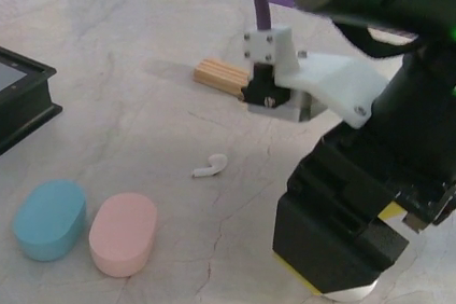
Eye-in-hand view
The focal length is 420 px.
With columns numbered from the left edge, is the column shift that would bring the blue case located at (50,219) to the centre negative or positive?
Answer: Positive
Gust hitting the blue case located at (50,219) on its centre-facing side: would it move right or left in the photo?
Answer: Left
